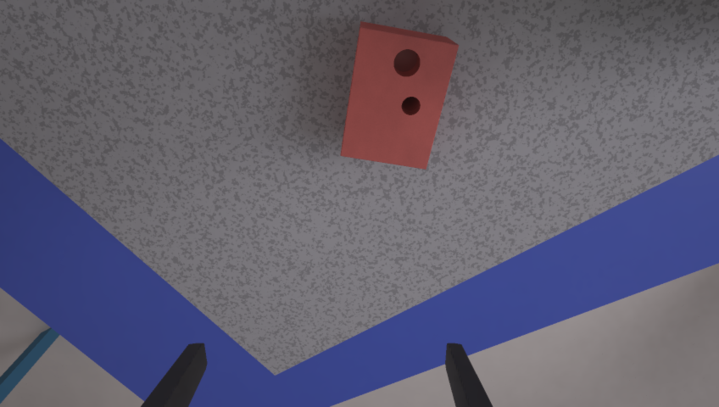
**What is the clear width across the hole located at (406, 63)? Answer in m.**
0.017 m

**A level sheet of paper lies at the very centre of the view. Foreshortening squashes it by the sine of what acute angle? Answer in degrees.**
61 deg

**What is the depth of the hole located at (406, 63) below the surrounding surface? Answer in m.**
0.018 m

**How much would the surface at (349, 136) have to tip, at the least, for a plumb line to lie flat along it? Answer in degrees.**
90 deg

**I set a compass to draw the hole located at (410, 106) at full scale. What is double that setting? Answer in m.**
0.013 m

